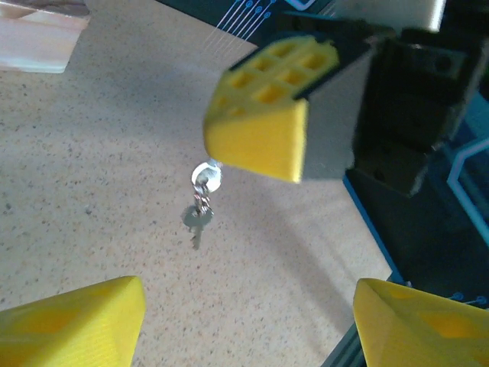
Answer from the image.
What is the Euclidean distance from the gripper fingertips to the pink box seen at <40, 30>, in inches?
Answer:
13
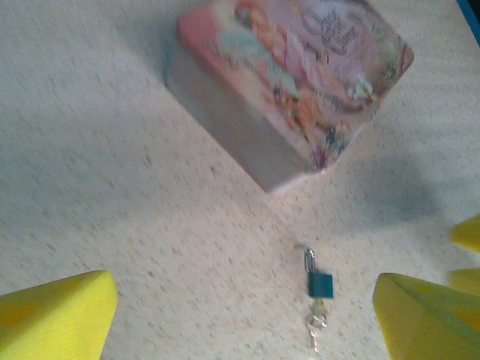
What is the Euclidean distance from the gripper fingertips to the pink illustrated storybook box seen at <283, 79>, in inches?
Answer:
8
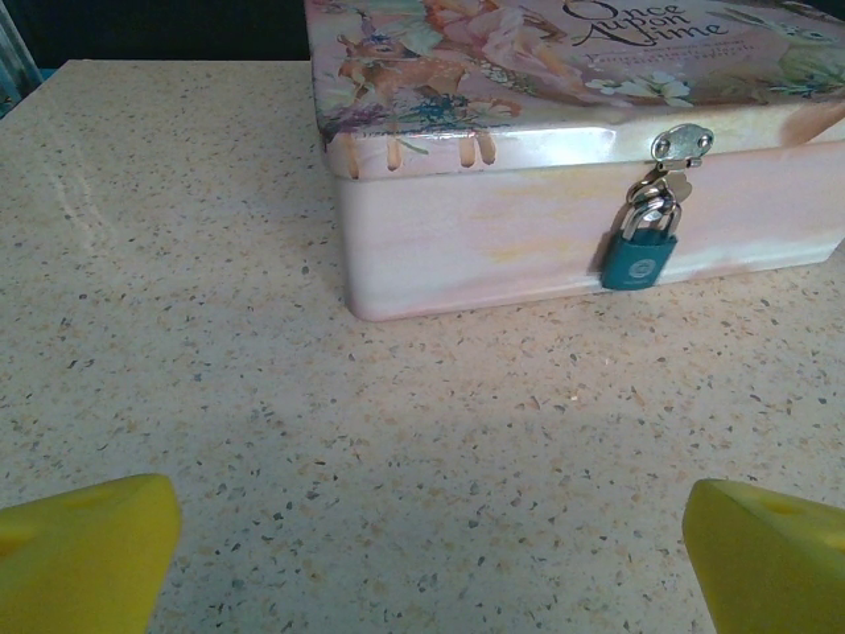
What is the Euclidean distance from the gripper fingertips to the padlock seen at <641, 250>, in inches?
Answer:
6
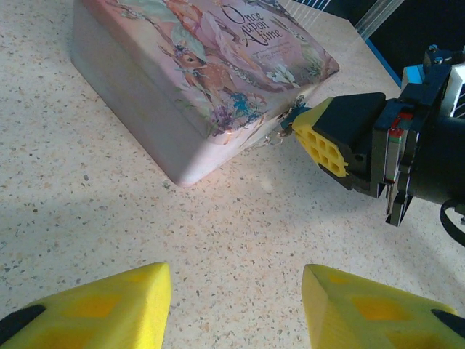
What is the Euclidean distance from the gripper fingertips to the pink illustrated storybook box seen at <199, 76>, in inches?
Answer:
6
